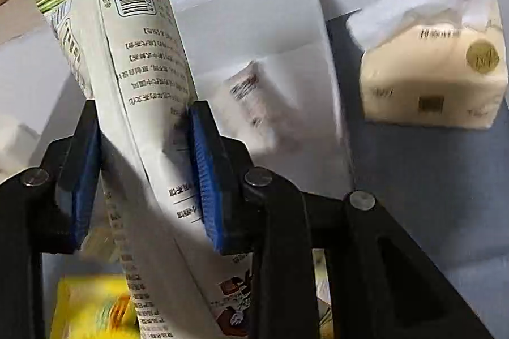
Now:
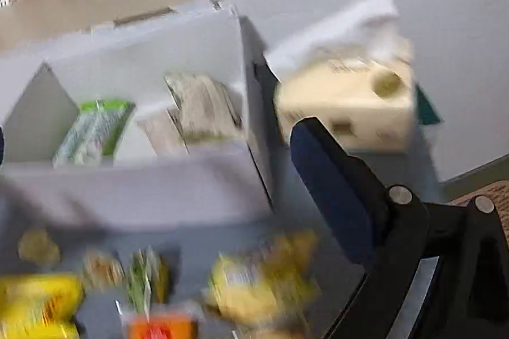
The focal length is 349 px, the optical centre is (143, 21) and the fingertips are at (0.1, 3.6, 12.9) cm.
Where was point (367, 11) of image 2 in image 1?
out of view
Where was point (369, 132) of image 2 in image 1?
[460, 110]
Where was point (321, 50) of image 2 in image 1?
[411, 15]
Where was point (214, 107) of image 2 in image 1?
[285, 78]
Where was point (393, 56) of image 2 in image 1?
[486, 21]
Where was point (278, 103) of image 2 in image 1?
[364, 78]
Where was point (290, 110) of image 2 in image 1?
[378, 85]
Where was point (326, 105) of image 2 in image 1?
[418, 81]
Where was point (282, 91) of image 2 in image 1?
[369, 64]
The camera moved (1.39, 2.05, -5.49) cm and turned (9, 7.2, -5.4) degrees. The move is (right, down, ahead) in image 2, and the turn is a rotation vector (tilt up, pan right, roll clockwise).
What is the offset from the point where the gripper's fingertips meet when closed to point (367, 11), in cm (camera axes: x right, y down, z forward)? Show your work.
Match in image 1: out of view, so can't triangulate
Depth ≈ 24.1 cm
Right of the camera ≈ 18.2 cm
Down from the camera ≈ -0.8 cm
Offset = (right, down, depth) - fingertips = (18.2, -0.8, 24.1) - (0.1, 3.6, 12.9) = (18.1, -4.4, 11.2) cm
If I closed now, would that point be between the fingertips? no
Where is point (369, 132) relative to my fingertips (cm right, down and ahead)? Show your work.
Match in image 1: (460, 110)
Lens distortion: too large to triangulate
Depth ≈ 25.6 cm
Right of the camera ≈ 20.6 cm
Down from the camera ≈ 10.1 cm
Offset = (right, down, depth) - fingertips = (20.6, 10.1, 25.6) - (0.1, 3.6, 12.9) = (20.5, 6.5, 12.7) cm
If I closed now, would that point be between the fingertips? no
